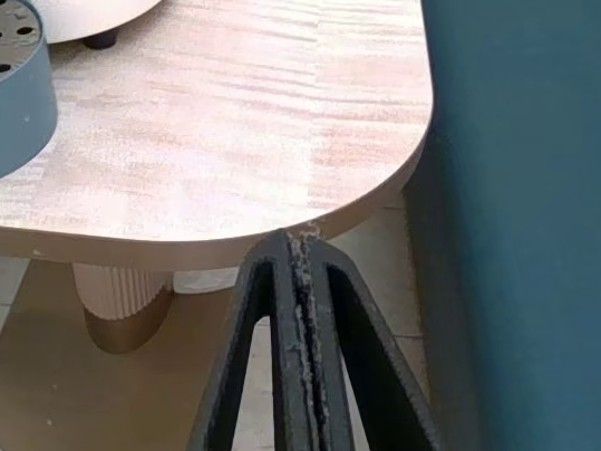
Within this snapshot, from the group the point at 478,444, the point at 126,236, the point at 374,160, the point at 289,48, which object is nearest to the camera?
the point at 126,236

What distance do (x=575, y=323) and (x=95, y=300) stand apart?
27.37 inches

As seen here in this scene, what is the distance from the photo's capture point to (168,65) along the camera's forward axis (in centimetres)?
42.0

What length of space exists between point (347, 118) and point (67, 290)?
3.169 feet

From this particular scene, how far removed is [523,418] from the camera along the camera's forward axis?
631 mm

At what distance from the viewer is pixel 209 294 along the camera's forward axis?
4.099 feet

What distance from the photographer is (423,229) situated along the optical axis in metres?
1.002

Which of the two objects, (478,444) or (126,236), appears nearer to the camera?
(126,236)

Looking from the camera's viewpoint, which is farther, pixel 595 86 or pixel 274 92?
pixel 595 86

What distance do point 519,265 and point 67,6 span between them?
1.690ft

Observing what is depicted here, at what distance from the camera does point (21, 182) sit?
0.338 metres

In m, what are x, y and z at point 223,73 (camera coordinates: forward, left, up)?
(0.416, 0.046, 0.087)

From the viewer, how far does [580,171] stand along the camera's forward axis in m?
0.860

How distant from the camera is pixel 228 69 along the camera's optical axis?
1.373ft

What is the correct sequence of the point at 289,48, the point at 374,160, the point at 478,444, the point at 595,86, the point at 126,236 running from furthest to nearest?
the point at 595,86 > the point at 478,444 > the point at 289,48 > the point at 374,160 > the point at 126,236

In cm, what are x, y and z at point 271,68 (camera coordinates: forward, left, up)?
(42.0, 1.9, 8.9)

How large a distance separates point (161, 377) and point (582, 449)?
27.38 inches

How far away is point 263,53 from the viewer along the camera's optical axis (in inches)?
16.98

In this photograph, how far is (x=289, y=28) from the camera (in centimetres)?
45.3

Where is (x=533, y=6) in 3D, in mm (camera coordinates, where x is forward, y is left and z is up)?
(1139, -341, 324)

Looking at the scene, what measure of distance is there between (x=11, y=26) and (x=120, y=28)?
0.347ft

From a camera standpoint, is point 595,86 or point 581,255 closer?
point 581,255

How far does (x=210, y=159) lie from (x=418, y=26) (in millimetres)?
173
